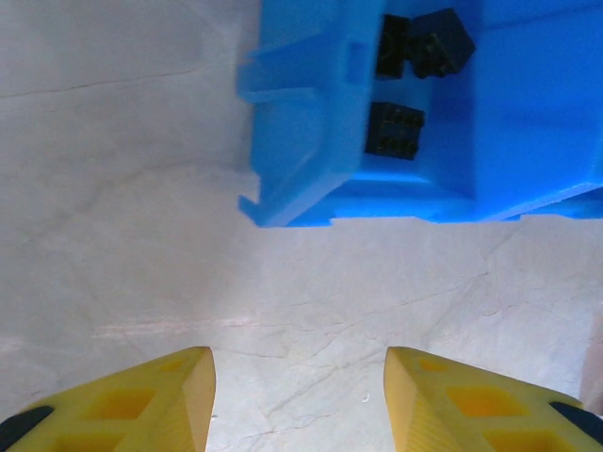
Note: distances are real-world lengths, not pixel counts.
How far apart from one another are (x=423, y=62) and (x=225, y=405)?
10.29 inches

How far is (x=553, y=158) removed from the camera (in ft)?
0.565

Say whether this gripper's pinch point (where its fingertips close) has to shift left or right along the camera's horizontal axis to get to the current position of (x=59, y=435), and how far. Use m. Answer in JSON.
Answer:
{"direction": "left", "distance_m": 0.038}

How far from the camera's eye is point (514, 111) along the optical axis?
7.40 inches

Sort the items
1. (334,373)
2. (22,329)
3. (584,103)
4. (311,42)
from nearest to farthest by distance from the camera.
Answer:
1. (311,42)
2. (584,103)
3. (22,329)
4. (334,373)

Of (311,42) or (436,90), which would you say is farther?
(436,90)

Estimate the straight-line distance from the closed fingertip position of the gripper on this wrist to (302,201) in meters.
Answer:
0.064

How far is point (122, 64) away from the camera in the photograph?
0.176 m

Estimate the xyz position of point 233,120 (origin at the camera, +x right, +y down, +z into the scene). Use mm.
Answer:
(-35, -60, 206)

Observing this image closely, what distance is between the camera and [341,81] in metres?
0.105

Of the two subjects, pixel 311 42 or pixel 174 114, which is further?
pixel 174 114

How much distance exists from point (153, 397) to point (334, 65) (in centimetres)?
9.4

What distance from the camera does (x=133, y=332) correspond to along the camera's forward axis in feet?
0.709

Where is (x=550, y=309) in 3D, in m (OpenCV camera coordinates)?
(0.291, 0.094, 0.419)

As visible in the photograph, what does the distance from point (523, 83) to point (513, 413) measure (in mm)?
178

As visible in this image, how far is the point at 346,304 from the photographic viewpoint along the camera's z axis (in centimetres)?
28.1

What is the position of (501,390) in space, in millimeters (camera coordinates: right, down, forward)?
(38, 30, 68)

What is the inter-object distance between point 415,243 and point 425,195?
8.8cm

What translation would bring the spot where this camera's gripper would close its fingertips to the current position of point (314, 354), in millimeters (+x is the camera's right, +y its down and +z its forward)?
(13, 62, 189)

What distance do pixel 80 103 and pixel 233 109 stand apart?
0.074 m

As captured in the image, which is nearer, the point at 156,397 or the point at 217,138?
the point at 156,397

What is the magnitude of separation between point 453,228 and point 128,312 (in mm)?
252

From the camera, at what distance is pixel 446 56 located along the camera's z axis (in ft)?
0.686

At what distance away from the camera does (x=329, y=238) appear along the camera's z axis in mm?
257

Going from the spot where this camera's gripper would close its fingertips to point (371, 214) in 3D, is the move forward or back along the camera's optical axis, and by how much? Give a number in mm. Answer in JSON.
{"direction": "forward", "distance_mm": 104}

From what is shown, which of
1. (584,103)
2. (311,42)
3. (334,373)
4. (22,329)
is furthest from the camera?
(334,373)

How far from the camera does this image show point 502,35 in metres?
0.194
